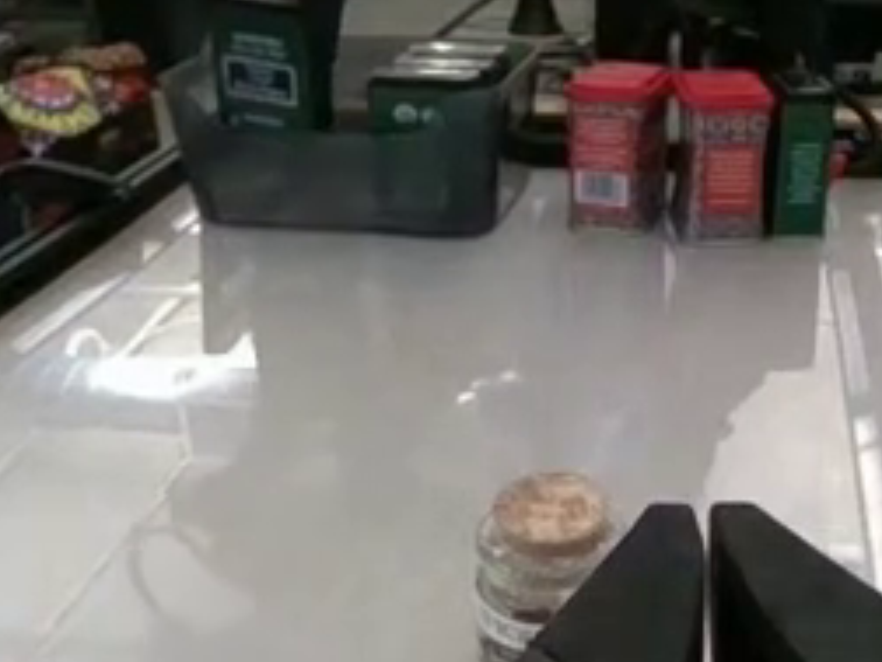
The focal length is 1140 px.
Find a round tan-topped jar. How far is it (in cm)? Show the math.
Pixel: (547, 562)
Opposite edges: (478, 606), (591, 481)
Apparent size = √((591 - 478)² + (606 - 481)²) = 169 px
Real size ≈ 4.2 cm
Depth = focal length × real size / apparent size = 1140 × 4.2 / 169 = 28.3 cm
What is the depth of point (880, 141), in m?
0.72
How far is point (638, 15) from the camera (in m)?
1.11
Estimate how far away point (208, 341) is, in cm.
51.6
